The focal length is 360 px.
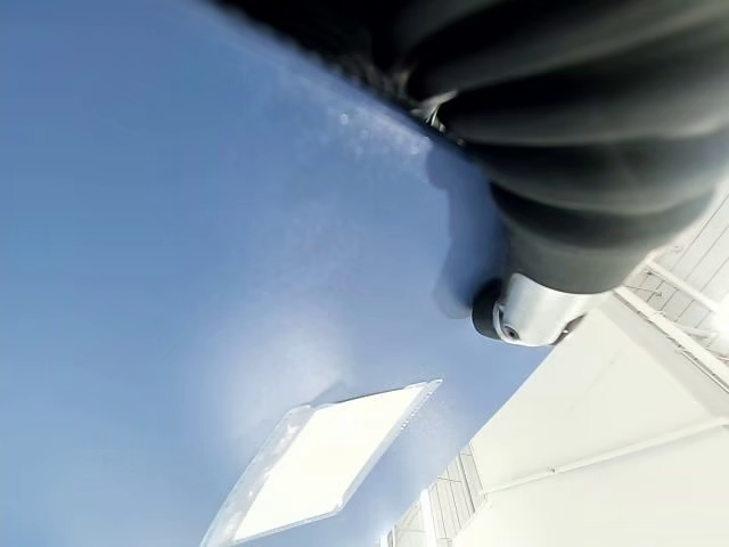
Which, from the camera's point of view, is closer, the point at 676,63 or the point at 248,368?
the point at 676,63

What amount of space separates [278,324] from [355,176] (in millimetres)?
40

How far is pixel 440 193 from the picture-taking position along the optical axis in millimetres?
75

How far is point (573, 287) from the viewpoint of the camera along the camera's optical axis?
0.224ft

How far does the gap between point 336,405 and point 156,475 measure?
56mm

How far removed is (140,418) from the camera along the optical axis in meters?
0.088

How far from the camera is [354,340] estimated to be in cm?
10.1

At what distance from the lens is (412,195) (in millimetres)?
73

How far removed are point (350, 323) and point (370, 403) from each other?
0.160 feet

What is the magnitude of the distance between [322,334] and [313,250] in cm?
2.8

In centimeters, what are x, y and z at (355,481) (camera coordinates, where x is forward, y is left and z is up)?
(17.2, 0.8, -9.0)

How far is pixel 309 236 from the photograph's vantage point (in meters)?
0.072

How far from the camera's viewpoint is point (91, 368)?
0.240 ft

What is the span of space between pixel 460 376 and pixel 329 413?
2.10 inches

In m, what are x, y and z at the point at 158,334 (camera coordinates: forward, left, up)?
(0.074, 0.044, -0.008)

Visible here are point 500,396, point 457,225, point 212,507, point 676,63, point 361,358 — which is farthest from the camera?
point 500,396

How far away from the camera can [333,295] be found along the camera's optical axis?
0.085 metres

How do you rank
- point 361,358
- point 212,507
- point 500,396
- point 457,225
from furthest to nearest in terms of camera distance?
1. point 500,396
2. point 212,507
3. point 361,358
4. point 457,225

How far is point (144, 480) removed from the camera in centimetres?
10.5

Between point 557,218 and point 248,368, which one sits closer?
point 557,218

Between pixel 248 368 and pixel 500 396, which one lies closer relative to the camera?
pixel 248 368

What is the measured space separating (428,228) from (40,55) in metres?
0.067

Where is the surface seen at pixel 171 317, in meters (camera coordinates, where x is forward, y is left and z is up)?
(0.072, 0.041, -0.005)
